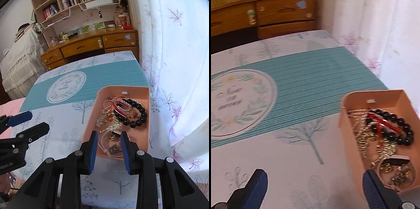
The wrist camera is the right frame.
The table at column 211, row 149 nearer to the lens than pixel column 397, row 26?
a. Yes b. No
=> a
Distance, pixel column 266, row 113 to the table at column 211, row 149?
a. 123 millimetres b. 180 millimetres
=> a
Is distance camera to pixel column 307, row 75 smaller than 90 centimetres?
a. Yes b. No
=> a
